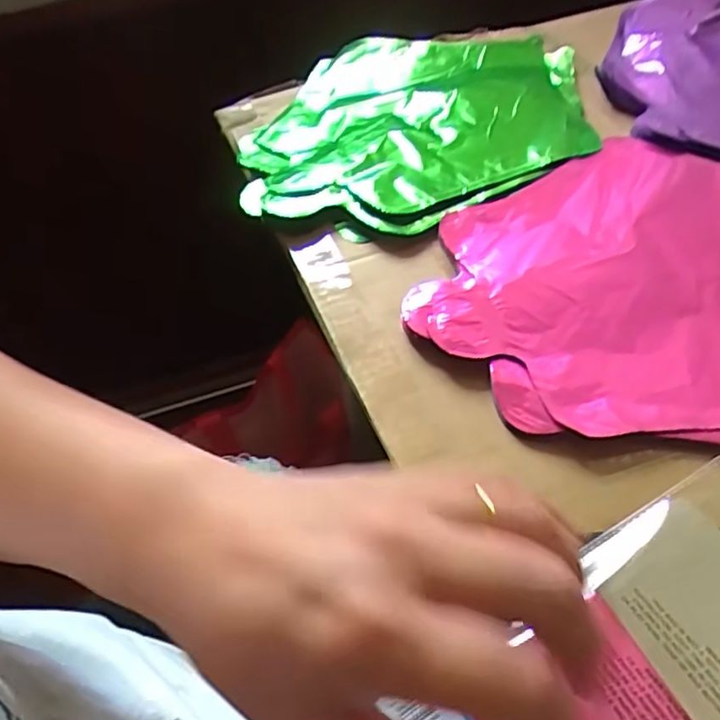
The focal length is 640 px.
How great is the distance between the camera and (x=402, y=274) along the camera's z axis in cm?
37.7

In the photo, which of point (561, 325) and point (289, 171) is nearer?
point (561, 325)

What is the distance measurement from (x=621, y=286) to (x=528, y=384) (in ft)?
0.298

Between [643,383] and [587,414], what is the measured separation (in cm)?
3.6

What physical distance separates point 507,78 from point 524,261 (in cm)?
24.6

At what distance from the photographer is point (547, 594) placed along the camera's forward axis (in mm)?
160

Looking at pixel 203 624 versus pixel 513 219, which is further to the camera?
pixel 513 219

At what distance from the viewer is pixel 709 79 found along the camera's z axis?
0.494 metres

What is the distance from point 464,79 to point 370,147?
12.9 centimetres

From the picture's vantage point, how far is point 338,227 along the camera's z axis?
1.344 ft

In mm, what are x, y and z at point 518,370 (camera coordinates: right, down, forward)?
(79, 5, 317)

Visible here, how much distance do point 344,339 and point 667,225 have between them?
0.207 metres

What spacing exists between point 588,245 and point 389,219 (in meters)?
0.120

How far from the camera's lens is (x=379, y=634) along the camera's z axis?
15.1 centimetres

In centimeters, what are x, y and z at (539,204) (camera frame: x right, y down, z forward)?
(11.3, -9.8, 40.2)

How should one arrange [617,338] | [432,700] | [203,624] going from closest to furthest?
[432,700] → [203,624] → [617,338]

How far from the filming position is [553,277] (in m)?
0.357

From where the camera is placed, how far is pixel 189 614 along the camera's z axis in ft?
0.607

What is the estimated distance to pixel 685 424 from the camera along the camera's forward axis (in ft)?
0.950

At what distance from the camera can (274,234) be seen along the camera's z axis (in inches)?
16.11

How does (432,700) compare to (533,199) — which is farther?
(533,199)

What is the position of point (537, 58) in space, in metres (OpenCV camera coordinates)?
(0.154, -0.260, 0.550)

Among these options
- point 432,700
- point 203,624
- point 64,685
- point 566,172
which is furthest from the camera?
point 566,172
